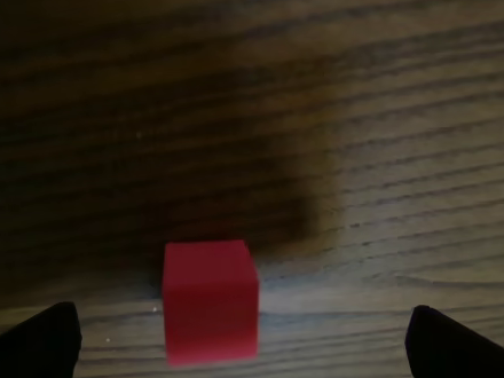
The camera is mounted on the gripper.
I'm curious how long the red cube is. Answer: 0.035 meters
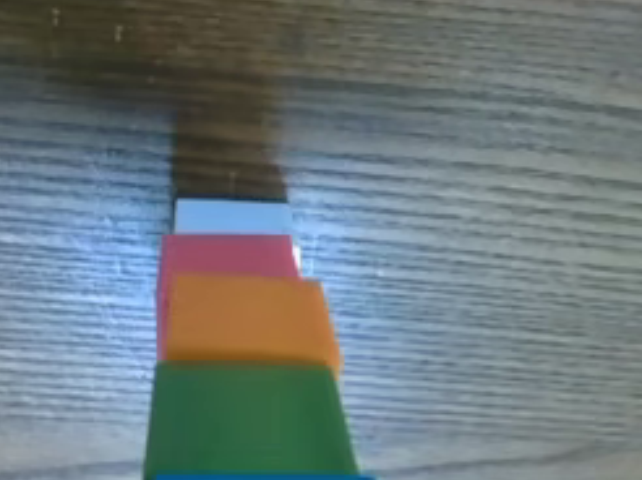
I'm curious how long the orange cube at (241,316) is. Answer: 0.024 meters
